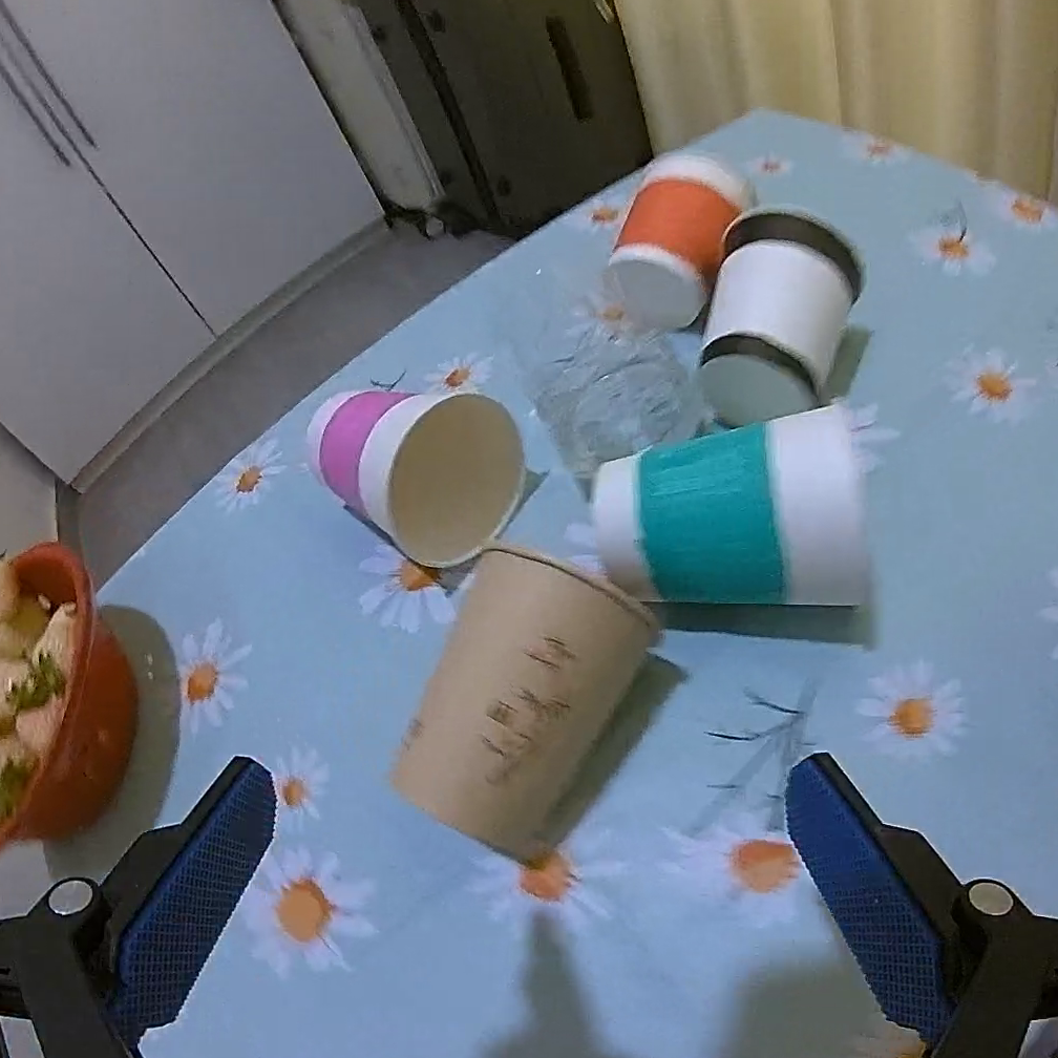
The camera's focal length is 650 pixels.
Suppose a toy car drives from the teal cup at 733,523 straight to the photo's left side. Does it have to cross the middle of the photo?
(A) yes (B) no
A
In a mirror-image copy of this photo, is the teal cup at 733,523 to the right or left of the kraft cup at 523,701?
(A) right (B) left
B
